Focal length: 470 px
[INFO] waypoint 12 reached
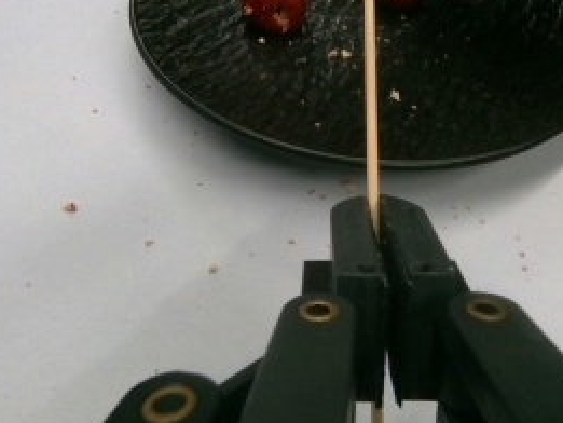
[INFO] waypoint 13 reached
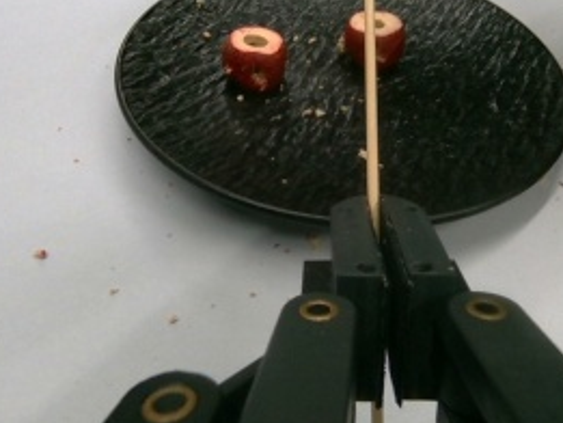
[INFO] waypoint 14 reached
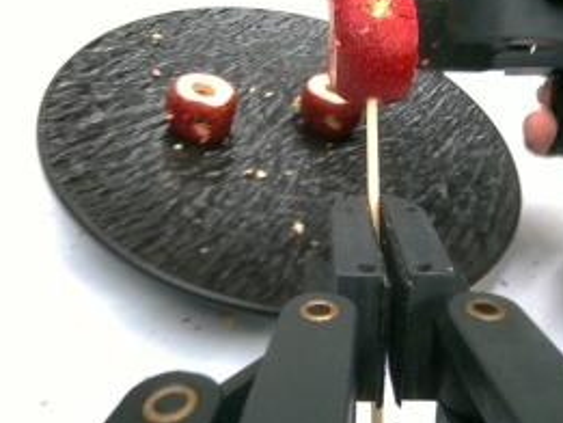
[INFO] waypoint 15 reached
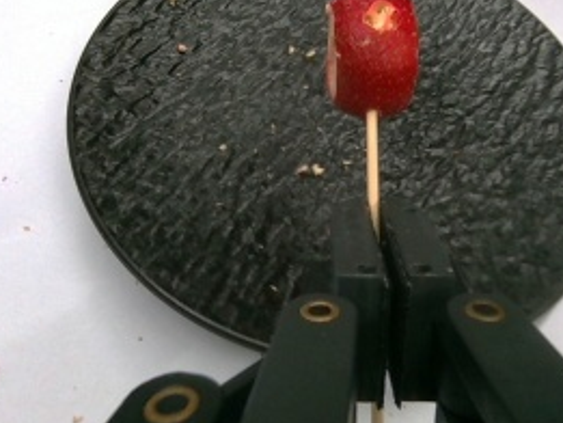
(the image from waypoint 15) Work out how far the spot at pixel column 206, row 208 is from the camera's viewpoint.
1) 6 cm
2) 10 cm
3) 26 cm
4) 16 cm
4

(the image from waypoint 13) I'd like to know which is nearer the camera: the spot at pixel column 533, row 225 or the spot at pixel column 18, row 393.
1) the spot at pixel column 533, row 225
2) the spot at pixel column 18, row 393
2

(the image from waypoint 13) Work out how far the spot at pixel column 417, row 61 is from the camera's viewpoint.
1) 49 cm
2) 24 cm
2

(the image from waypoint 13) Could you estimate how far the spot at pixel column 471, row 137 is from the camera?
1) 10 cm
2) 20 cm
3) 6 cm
2

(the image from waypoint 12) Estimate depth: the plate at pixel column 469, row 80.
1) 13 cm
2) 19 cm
2

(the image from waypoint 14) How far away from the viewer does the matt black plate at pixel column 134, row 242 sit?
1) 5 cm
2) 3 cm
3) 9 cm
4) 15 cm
4

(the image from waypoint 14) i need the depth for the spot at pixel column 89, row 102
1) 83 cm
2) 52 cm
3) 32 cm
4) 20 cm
4

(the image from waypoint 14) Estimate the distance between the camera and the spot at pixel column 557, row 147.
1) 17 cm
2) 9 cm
1

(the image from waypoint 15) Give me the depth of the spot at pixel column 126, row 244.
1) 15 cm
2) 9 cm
1

